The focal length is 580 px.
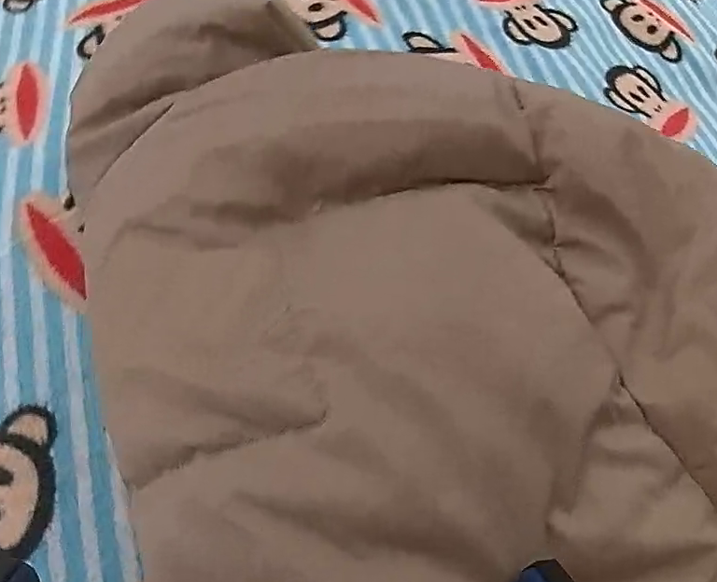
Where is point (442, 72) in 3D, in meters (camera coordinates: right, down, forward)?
(0.025, -0.063, 0.156)

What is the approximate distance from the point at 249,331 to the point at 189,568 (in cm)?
5.3

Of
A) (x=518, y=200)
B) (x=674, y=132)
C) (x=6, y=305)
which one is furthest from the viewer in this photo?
(x=674, y=132)

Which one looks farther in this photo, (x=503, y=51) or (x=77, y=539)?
(x=503, y=51)

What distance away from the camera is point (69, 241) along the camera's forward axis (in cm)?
24.6

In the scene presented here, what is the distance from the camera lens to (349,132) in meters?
0.14

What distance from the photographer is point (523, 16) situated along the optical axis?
394 millimetres

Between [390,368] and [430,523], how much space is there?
0.03m

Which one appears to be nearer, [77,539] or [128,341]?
[128,341]

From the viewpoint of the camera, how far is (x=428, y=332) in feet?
0.41

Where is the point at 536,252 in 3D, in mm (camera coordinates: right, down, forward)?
(45, -11, 141)

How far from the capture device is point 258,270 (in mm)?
134

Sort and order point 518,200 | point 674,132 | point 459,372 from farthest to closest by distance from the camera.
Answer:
point 674,132 > point 518,200 > point 459,372

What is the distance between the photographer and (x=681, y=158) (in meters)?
0.15

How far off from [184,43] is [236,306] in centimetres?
9.5

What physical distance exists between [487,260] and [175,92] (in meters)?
0.11

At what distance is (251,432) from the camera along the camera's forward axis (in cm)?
11.7

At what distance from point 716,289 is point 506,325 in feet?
0.22

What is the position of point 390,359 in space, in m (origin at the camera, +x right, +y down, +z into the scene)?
(0.007, 0.014, 0.121)

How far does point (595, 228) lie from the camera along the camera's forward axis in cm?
14.6

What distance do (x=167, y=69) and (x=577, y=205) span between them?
0.416 ft

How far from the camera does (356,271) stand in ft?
0.43

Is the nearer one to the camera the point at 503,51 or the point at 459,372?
the point at 459,372
